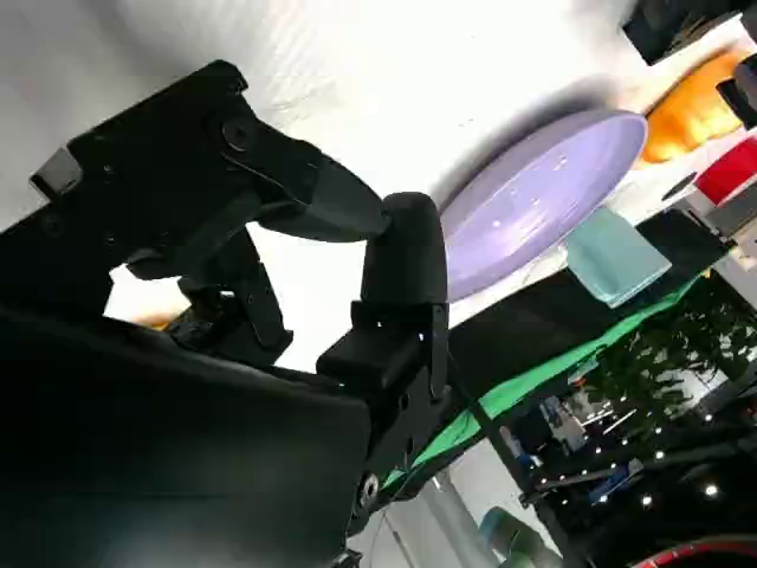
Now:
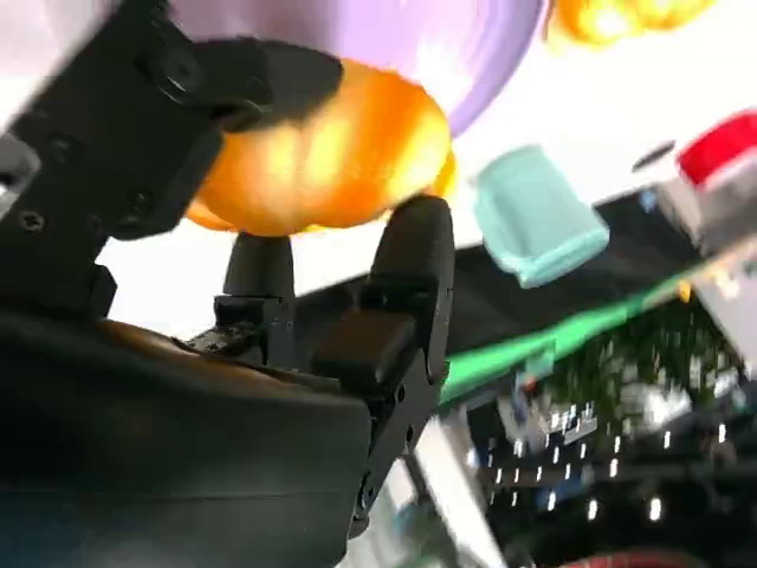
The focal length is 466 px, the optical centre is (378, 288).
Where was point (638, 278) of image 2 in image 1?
[671, 278]
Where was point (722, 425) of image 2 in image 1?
out of view
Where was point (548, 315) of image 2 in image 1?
[599, 321]
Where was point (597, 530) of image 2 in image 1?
[656, 523]
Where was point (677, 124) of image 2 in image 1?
[698, 165]
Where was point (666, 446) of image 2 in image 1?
[708, 424]
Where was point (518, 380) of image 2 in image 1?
[569, 381]
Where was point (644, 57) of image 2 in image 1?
hidden
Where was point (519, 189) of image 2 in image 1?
[601, 244]
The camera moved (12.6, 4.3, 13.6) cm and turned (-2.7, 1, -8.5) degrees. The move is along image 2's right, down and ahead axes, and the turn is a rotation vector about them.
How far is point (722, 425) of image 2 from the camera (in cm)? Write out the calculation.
Same point in image 1: out of view, so can't triangulate
Depth by eye ~ 376.5 cm
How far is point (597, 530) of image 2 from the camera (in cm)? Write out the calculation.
Same point in image 1: (656, 523)
Lens distortion: small
Corrected for the turn = (656, 523) rotated by (2.7, -1, 8.5) degrees = (604, 530)
Parallax in x = 604 - 597 = 7 px, too small to triangulate
Depth by eye ~ 416.9 cm
